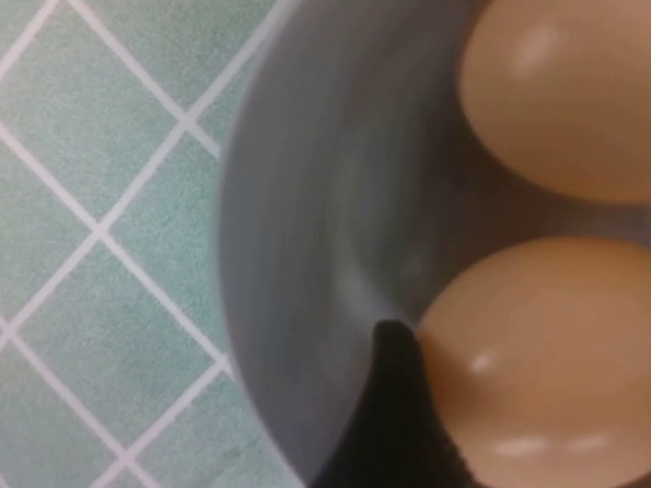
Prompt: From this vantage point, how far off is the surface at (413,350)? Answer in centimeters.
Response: Roughly 10.5 cm.

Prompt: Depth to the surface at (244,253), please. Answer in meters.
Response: Roughly 0.120 m.

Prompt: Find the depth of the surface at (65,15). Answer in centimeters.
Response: Roughly 16.7 cm.

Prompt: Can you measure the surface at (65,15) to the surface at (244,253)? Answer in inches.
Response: Roughly 3.6 in.

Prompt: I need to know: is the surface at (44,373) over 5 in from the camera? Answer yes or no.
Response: Yes.

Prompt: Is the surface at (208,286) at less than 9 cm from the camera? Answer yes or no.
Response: No.

